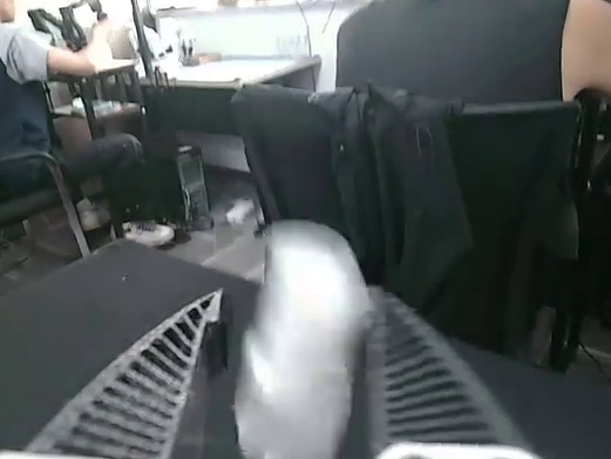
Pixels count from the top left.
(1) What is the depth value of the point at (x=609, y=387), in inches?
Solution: roughly 17.1 inches
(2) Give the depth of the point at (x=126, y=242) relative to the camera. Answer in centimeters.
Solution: roughly 69.9 centimeters
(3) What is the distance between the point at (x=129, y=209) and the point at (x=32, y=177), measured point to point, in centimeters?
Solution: roughly 39.8 centimeters
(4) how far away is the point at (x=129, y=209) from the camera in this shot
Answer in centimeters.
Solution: roughly 204.1 centimeters
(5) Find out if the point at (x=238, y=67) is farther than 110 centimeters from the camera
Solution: yes
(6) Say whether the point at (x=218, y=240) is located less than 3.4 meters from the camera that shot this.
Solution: yes
